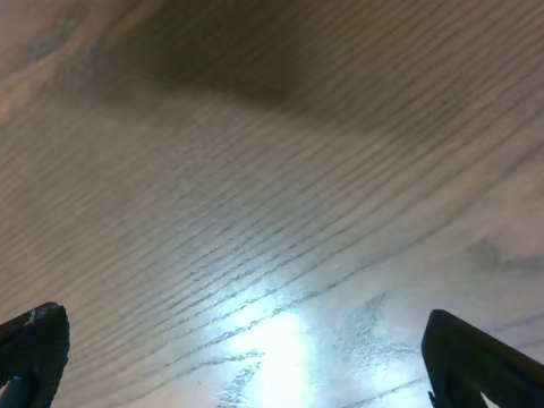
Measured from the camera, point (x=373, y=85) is 17.7 centimetres away.
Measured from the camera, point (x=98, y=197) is 18.5 centimetres away.
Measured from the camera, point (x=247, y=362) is 20.4 centimetres away.
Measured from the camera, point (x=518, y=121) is 18.1 centimetres away.
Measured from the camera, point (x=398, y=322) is 20.0 centimetres away.
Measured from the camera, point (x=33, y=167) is 18.2 centimetres away.
